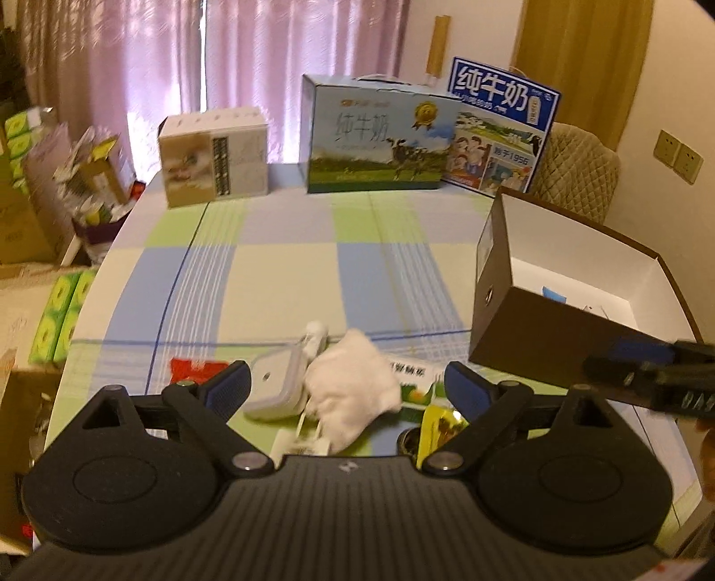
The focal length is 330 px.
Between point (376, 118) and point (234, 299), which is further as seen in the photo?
point (376, 118)

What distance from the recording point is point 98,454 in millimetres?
49

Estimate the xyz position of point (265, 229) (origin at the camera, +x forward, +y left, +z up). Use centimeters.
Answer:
(49.6, 12.8, 8.5)

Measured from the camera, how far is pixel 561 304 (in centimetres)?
26.7

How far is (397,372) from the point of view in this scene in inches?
12.09

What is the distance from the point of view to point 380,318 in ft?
1.30

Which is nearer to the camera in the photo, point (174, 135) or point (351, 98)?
point (174, 135)

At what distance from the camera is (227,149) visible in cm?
47.8

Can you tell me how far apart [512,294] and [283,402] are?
8.77 inches

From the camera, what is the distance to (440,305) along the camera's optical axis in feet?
1.39

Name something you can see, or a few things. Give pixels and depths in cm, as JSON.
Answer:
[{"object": "darker blue milk carton", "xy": [501, 134], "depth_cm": 57.8}, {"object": "yellow foil sachet", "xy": [440, 425], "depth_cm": 26.4}, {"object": "red packet", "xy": [192, 369], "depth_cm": 28.8}, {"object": "flat grey-white square case", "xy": [277, 389], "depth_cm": 25.9}, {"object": "crumpled white cloth", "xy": [353, 389], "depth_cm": 24.9}, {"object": "small beige box", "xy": [215, 157], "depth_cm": 48.0}]

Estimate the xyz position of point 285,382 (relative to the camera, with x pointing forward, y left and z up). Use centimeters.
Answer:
(26.1, 5.1, -8.0)

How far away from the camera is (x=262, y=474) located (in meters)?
0.06

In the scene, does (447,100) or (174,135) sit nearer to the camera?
(174,135)

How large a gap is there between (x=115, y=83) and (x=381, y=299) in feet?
5.03

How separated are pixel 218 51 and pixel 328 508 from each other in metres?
1.54

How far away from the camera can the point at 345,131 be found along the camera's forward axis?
51.6 centimetres

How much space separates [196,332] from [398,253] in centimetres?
30.1
